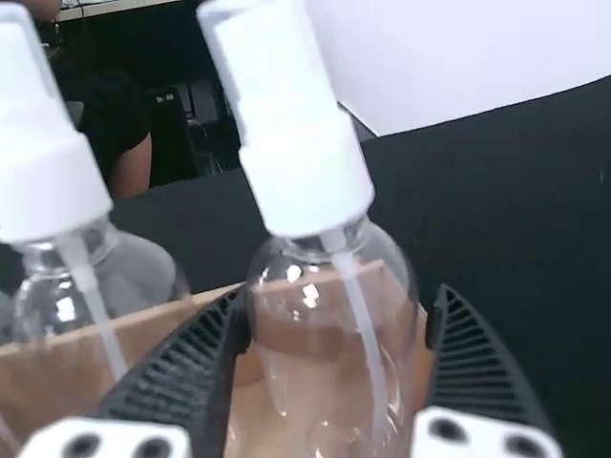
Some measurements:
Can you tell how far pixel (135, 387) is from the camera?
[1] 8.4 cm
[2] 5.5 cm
[1]
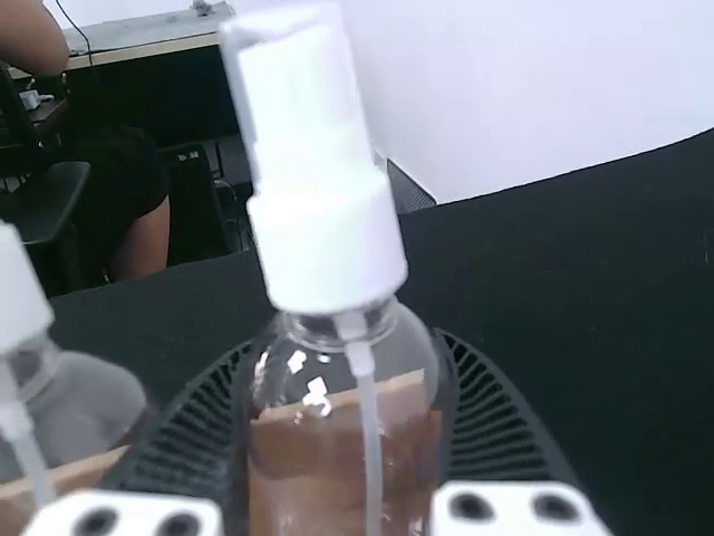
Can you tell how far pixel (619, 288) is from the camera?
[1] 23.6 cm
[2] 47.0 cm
[1]
